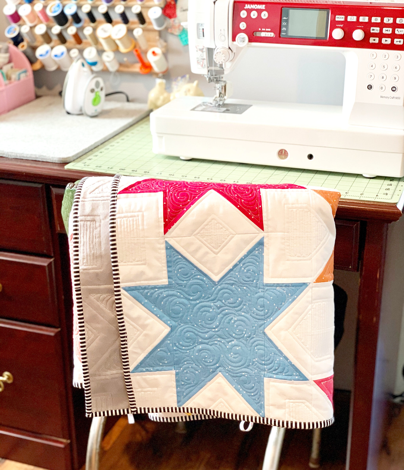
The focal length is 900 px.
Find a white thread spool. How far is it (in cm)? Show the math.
Pixel: (122, 38)
Opposite edges: (115, 25), (129, 51)
Size in the image = sqrt((129 - 115)^2 + (51 - 25)^2) = 30 px
True size: about 6.4 cm
Depth = focal length * true size / size in the image = 900 * 6.4 / 30 = 192.0 cm
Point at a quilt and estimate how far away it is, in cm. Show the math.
Pixel: (204, 299)
Opposite edges: (71, 254), (332, 342)
Size in the image = sqrt((332 - 71)^2 + (342 - 254)^2) = 275 px
True size: about 38.6 cm
Depth = focal length * true size / size in the image = 900 * 38.6 / 275 = 126.3 cm
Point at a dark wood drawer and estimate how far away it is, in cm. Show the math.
Pixel: (346, 245)
Opposite edges: (346, 270), (348, 220)
Size in the image = sqrt((348 - 346)^2 + (270 - 220)^2) = 50 px
True size: about 7.8 cm
Depth = focal length * true size / size in the image = 900 * 7.8 / 50 = 140.4 cm
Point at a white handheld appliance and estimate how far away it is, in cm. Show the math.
Pixel: (83, 90)
Opposite edges: (76, 57), (87, 115)
Size in the image = sqrt((87 - 76)^2 + (115 - 57)^2) = 59 px
True size: about 12.1 cm
Depth = focal length * true size / size in the image = 900 * 12.1 / 59 = 184.6 cm
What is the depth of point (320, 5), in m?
1.470
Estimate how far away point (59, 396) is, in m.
1.761
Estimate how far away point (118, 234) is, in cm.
123.7
